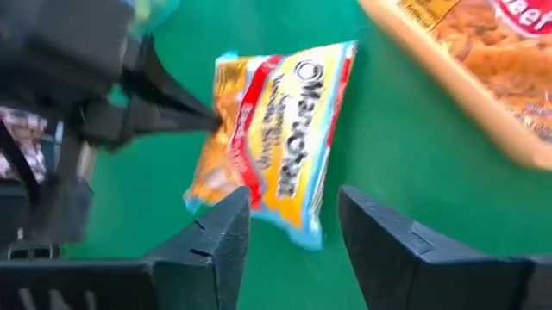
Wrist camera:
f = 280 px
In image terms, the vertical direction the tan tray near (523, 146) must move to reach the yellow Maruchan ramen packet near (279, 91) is up.
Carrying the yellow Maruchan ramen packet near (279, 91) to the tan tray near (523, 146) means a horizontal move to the right in the frame.
